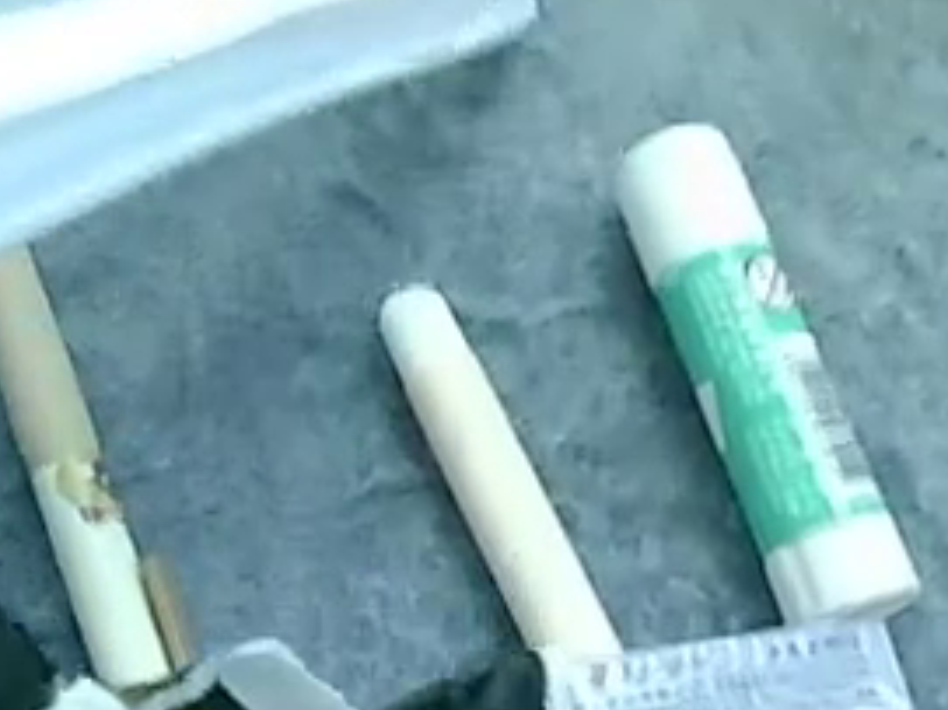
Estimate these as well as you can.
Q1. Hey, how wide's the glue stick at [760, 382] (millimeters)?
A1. Around 19 mm

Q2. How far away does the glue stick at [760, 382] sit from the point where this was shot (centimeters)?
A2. Around 23.4 cm

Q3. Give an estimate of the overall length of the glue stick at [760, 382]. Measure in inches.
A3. Around 3.3 in

